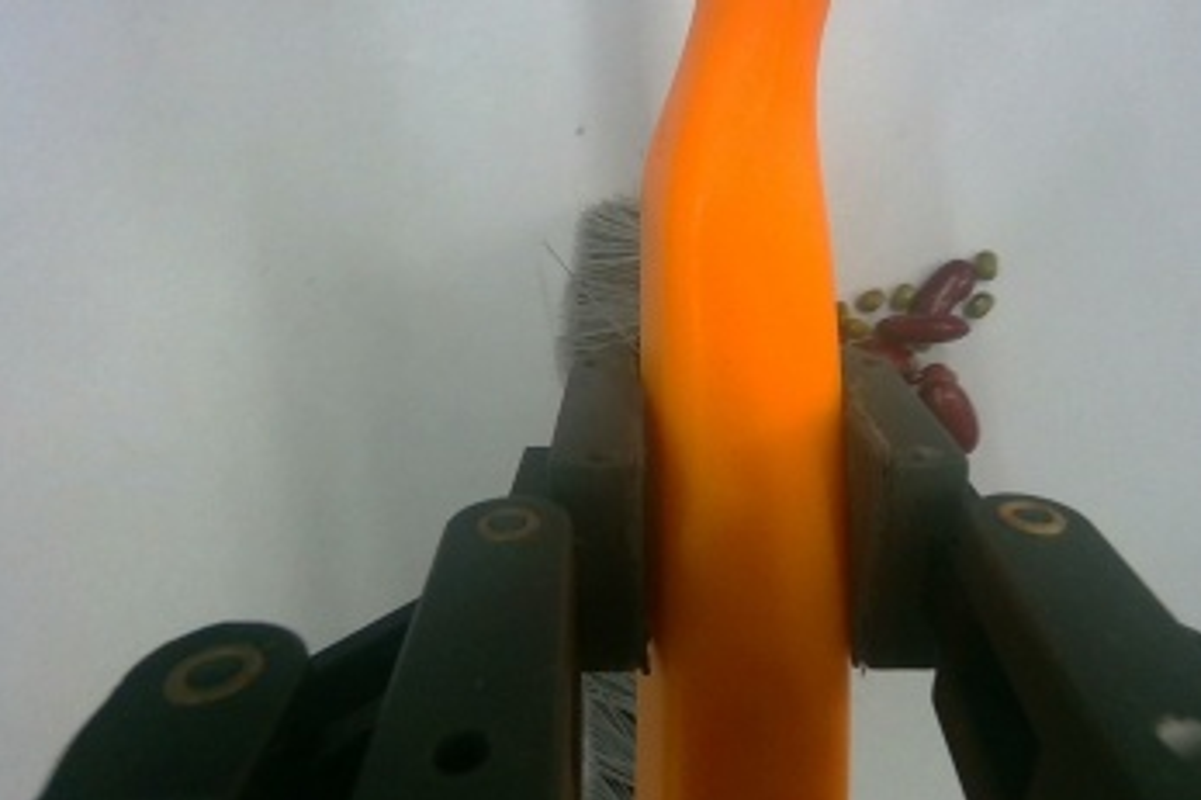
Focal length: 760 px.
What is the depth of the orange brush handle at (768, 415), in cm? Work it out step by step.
Physical span ≈ 2.1 cm
Edges: (652, 415), (839, 415)
Span in pixels = 839 - 652 = 187 px
Distance = focal length * physical span / span in pixels = 760 * 2.1 / 187 = 8.5 cm
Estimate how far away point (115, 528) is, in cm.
14.6
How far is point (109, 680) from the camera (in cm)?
14.3
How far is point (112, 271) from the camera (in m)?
0.151
